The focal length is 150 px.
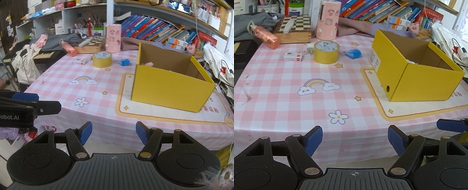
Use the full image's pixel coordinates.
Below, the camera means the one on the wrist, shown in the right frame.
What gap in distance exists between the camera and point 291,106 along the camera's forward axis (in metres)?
0.284

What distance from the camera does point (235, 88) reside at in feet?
0.914

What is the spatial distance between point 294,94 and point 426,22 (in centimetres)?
101.6

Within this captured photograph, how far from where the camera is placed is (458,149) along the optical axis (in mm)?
70

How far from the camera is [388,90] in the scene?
1.198 ft

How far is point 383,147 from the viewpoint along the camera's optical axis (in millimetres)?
351

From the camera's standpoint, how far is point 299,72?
0.371 meters

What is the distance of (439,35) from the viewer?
64.8cm

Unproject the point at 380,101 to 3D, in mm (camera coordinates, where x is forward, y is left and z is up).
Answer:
(351, -72, -14)

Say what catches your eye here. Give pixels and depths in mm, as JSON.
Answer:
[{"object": "open yellow box", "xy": [414, 67], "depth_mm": 283}, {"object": "cream mat", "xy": [394, 112], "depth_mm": 331}, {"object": "tabletop", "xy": [280, 75], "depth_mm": 348}, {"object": "small white-and-red box", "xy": [293, 56], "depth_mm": 395}]

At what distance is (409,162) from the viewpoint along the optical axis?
0.065 m

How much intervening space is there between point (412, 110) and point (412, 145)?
0.955 feet

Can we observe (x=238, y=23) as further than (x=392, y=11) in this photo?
No

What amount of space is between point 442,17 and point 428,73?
86.3 centimetres

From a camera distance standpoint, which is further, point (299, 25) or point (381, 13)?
point (381, 13)

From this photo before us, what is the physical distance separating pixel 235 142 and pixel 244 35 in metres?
0.394

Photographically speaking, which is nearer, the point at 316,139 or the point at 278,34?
the point at 316,139

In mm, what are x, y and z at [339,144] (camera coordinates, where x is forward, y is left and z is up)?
(290, 24, -101)
